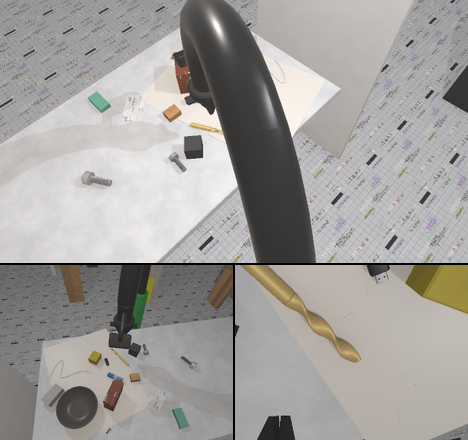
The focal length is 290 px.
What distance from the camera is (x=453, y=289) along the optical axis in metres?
0.17

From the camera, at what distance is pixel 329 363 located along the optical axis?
22.2 cm

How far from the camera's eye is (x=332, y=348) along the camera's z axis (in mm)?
216

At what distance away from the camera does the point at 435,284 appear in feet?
0.56

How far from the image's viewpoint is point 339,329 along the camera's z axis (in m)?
0.21

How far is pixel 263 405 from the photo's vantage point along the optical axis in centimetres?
23.3

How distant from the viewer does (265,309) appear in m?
0.19
